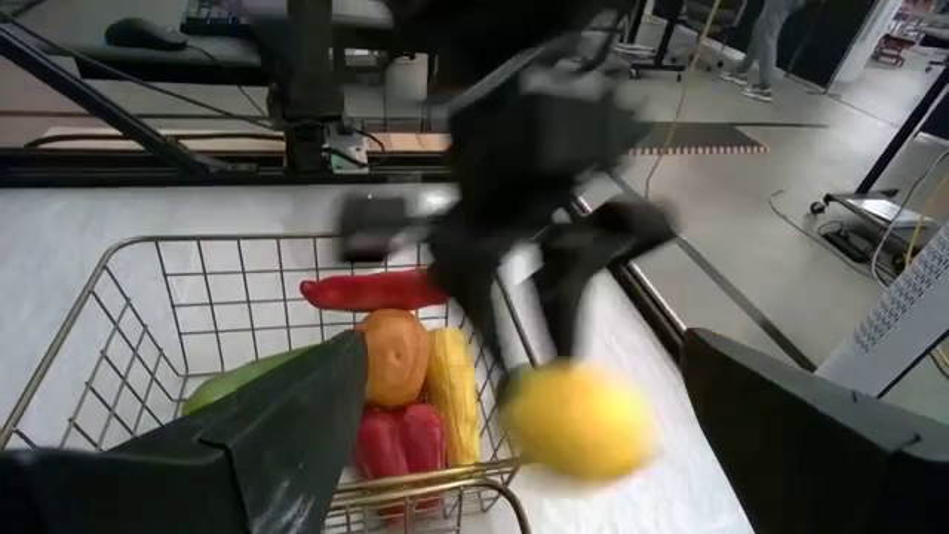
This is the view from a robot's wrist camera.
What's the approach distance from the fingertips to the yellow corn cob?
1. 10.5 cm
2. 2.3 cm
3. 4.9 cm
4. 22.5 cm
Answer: 4. 22.5 cm
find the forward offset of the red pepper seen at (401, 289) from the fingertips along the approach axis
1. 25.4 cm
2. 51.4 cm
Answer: 1. 25.4 cm
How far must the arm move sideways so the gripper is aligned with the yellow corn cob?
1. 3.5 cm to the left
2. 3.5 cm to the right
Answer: 1. 3.5 cm to the left
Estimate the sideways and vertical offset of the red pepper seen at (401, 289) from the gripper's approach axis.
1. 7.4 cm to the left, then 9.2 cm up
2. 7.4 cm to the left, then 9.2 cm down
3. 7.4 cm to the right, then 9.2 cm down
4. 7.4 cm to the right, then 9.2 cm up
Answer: 2. 7.4 cm to the left, then 9.2 cm down
